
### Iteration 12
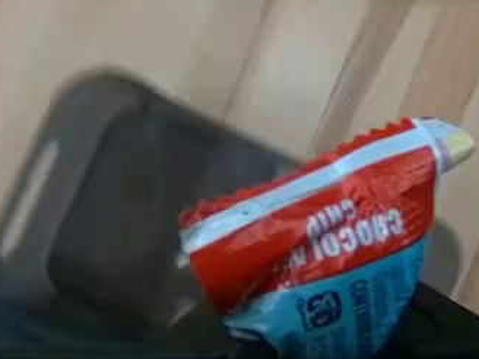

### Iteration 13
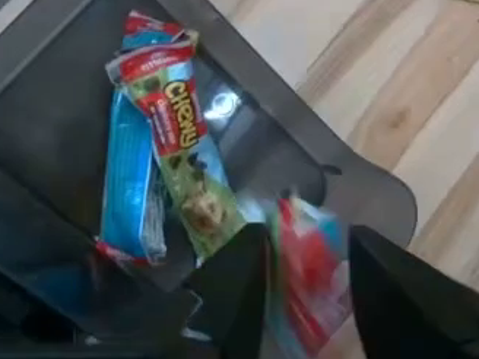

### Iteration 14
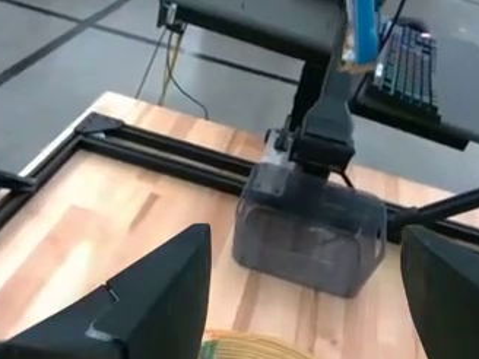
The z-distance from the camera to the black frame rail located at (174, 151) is 78.0 cm.
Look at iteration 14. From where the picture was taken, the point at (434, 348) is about 8.9 cm away.
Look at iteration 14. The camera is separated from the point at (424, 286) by 9.2 cm.
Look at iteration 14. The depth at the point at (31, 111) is 218.2 cm.
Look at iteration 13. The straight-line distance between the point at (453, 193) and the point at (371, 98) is 8.8 cm.
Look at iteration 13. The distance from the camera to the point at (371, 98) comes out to 27.8 cm.
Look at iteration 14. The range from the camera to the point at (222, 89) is 268.7 cm.
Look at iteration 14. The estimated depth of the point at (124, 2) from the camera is 335.7 cm.
